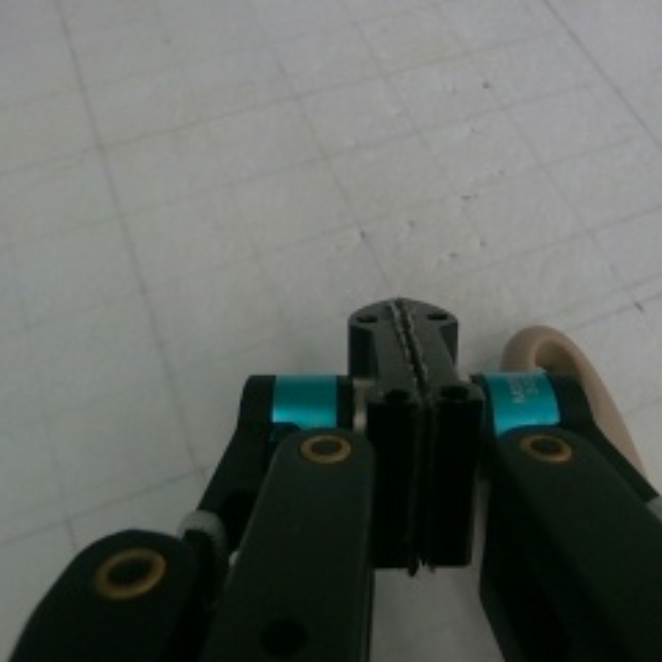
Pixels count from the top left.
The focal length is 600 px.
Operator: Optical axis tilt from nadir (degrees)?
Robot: 25°.
